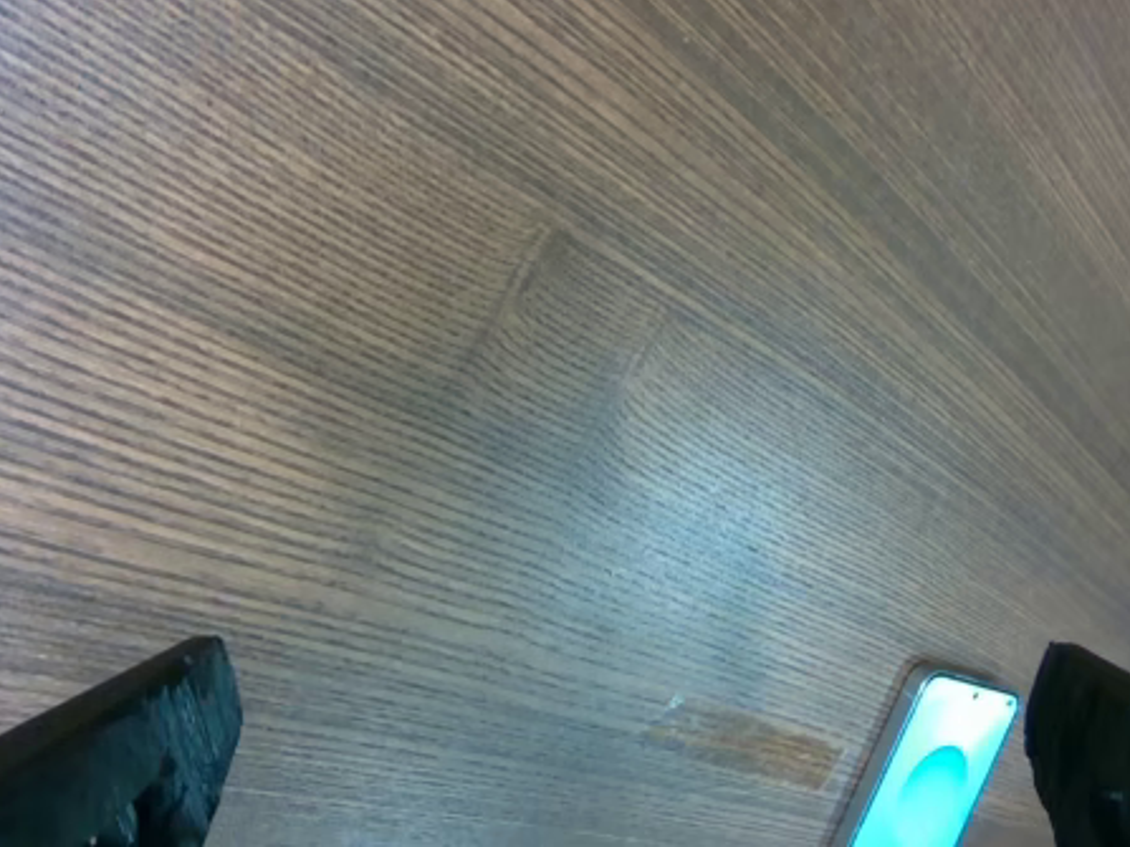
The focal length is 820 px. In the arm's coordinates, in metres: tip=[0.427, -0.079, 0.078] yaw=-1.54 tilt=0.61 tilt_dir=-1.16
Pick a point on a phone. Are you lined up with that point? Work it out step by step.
Phone: pixel (944, 734)
Spot straight below the gripper: (399, 463)
Error right in the picture ~ 0.187 m
Error up in the picture ~ -0.135 m
Picture right, in the arm's axes = (cos(yaw), sin(yaw)) = (cos(-1.54), sin(-1.54)) = (0.031, -1.000)
Picture up, in the arm's axes = (-sin(yaw), cos(yaw)) = (1.000, 0.031)
Move = error right * picture right + error up * picture up = 0.187 * (0.031, -1.000) + (-0.135) * (1.000, 0.031) = (-0.129, -0.191) m
Target = tip + move = (0.427, -0.079) + (-0.129, -0.191) = (0.298, -0.270) m
Length of the move = sqrt((-0.129)**2 + (-0.191)**2) = 0.230 m
Lined up (within 0.02 m)? 0.230 >= 0.02, so no
